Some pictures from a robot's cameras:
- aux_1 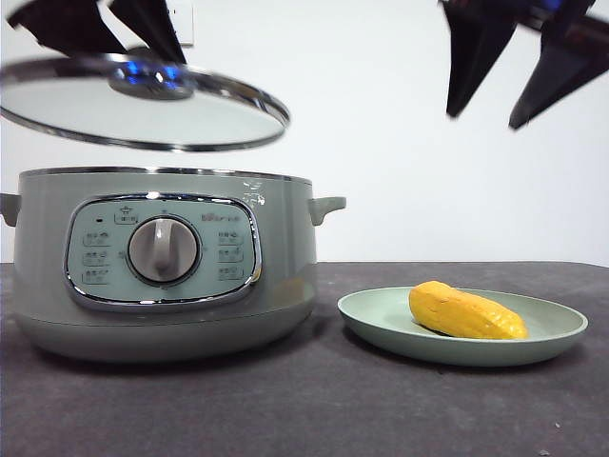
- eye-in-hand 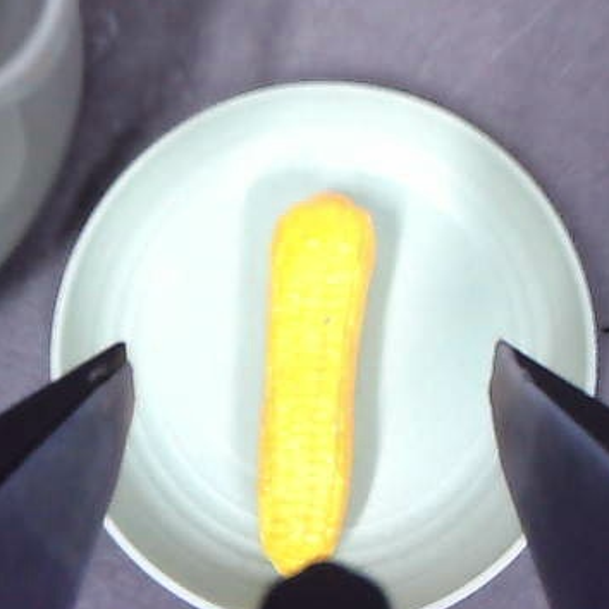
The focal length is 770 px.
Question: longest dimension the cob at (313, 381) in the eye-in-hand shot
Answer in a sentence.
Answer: Along its longest axis, the cob at (313, 381) in the eye-in-hand shot measures 13.0 cm.

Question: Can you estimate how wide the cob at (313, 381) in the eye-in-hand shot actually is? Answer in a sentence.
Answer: The physical width of the cob at (313, 381) in the eye-in-hand shot comes out to 3.3 cm.

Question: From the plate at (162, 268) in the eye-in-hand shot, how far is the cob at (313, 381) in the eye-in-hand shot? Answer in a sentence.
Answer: Measured point to point, the plate at (162, 268) in the eye-in-hand shot and the cob at (313, 381) in the eye-in-hand shot are 8.5 cm apart.

